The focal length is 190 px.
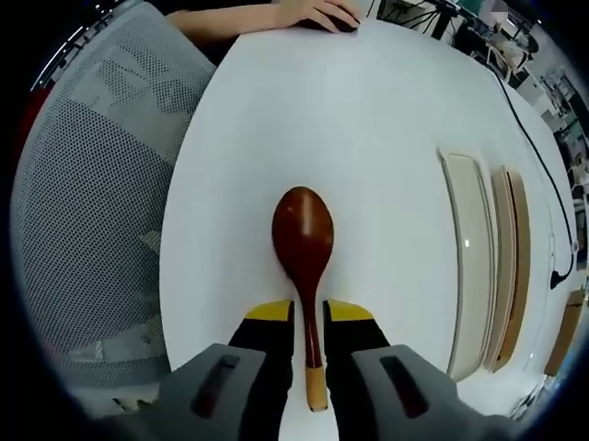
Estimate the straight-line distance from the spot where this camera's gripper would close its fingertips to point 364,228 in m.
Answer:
0.056

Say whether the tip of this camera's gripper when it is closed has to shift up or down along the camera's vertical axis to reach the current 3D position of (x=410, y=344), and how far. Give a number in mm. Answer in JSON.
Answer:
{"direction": "down", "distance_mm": 47}

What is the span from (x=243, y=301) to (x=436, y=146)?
0.215 metres

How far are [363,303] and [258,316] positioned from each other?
0.246 ft

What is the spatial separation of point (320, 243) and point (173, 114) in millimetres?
222

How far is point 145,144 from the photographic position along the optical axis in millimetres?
149

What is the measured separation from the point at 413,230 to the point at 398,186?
0.036 metres

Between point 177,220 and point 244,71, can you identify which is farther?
point 244,71

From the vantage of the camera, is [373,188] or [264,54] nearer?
[373,188]

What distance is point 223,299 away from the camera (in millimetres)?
123

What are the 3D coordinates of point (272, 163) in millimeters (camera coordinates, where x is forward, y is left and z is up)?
(145, 23, 39)

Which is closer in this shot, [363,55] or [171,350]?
[171,350]

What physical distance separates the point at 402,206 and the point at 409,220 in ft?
0.040

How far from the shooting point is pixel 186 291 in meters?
0.124

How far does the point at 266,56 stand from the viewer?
0.182m

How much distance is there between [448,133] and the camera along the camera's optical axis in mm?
151

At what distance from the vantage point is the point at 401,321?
116mm

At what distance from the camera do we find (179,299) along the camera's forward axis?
122 mm

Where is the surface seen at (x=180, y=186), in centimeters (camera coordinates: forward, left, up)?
(14.4, 10.6, 2.5)

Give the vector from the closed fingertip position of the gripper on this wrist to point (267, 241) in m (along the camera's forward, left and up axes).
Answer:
(0.004, 0.036, 0.037)

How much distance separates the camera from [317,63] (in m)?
0.174

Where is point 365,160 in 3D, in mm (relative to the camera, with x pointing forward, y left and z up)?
(144, -50, 43)

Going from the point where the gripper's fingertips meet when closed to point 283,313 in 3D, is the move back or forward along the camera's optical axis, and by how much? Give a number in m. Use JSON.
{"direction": "back", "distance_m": 0.040}

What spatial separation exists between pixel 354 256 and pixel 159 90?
264mm

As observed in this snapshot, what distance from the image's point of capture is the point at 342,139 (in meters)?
0.149
